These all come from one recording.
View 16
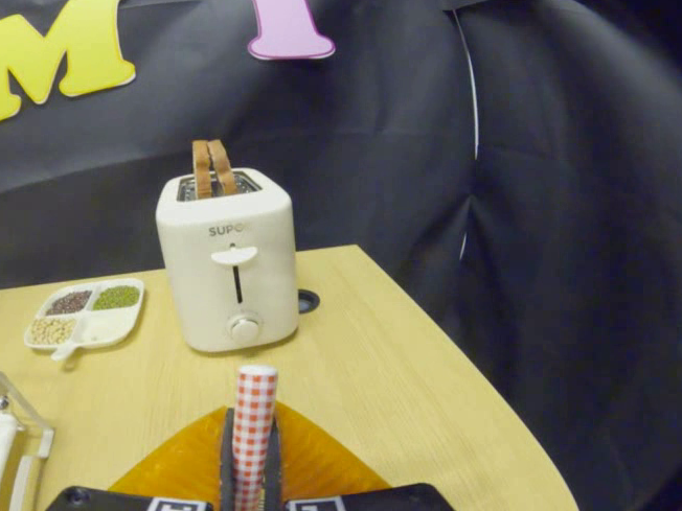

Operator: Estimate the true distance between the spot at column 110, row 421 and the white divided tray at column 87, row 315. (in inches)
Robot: 8 inches.
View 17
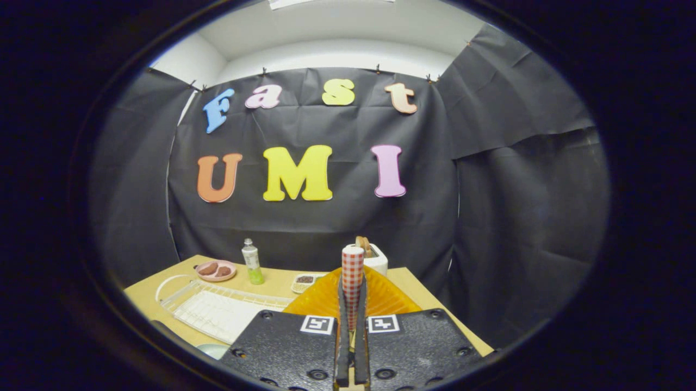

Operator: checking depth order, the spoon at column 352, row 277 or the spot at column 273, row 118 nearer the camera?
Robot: The spoon at column 352, row 277.
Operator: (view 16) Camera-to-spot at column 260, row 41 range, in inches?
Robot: 19 inches.
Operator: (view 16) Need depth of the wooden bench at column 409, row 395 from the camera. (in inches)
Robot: 11 inches.
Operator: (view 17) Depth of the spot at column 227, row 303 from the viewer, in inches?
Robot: 14 inches.
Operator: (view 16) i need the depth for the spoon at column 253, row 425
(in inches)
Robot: 4 inches.
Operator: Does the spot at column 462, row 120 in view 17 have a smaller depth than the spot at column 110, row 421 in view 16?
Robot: No.
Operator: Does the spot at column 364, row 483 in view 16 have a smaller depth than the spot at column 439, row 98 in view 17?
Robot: Yes.
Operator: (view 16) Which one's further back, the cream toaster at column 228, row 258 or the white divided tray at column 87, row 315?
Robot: The white divided tray.
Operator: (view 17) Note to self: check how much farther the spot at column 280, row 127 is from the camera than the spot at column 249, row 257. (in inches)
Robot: 10 inches.
